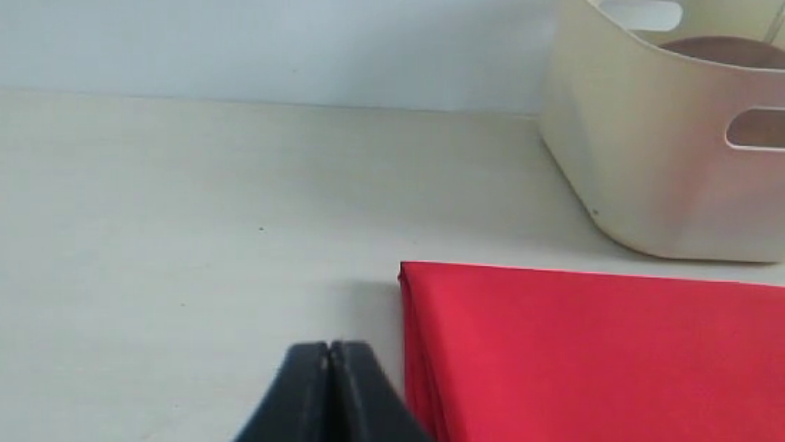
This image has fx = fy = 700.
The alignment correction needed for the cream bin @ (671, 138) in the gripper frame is 21.2 cm right and 4.2 cm down.
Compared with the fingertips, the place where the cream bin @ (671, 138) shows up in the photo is higher.
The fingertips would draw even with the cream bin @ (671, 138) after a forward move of 32.3 cm.
